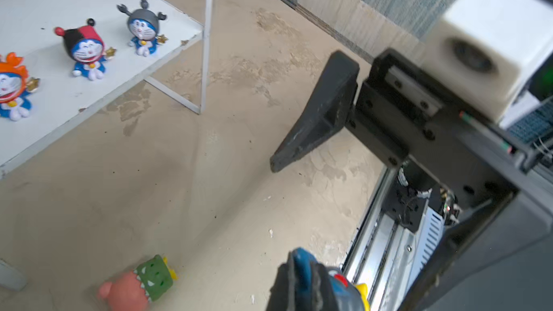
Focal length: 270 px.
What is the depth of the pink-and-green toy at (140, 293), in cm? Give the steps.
Actual size ≈ 4.1 cm
Edges: (127, 272), (148, 306)
Size in pixels = √((148 − 127)² + (306 − 272)²) = 40 px
Distance = focal length × actual size ÷ size in pixels = 270 × 4.1 ÷ 40 = 27.7 cm
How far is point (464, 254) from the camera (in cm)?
12.6
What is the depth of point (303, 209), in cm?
43.7
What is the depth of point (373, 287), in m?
0.408
